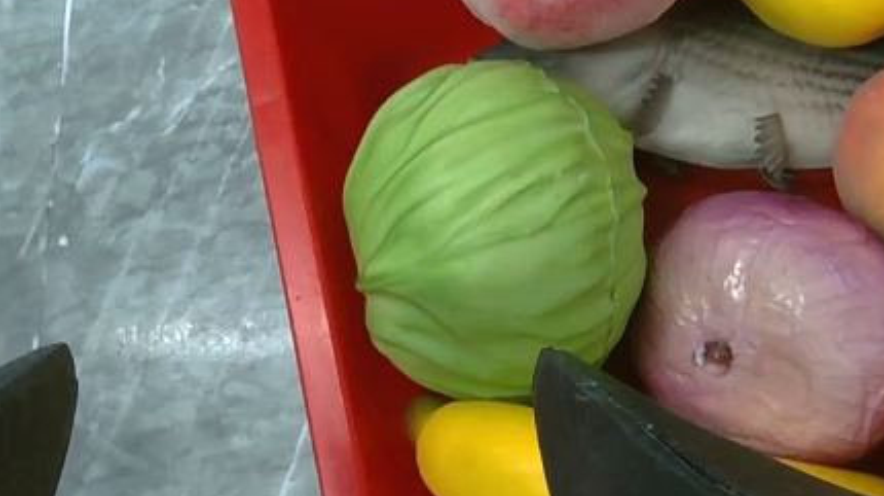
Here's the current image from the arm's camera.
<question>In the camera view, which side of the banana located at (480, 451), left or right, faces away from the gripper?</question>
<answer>Right.</answer>
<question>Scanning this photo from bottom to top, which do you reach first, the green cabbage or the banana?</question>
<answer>The banana.</answer>
